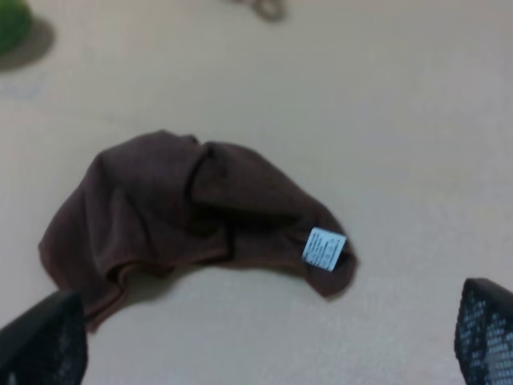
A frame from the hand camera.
### how far is the brown cloth at (191,216) off the gripper centerline, left or right? Answer in millimetres. Roughly is fine.
Left 43 mm

### how far is the label at (324,249) off the gripper centerline, left or right? Answer in millimetres. Roughly is fine.
Right 52 mm

### how far do the fingers have to go forward to get to the label at (324,249)
Answer in millimetres. Roughly is fine.
210 mm

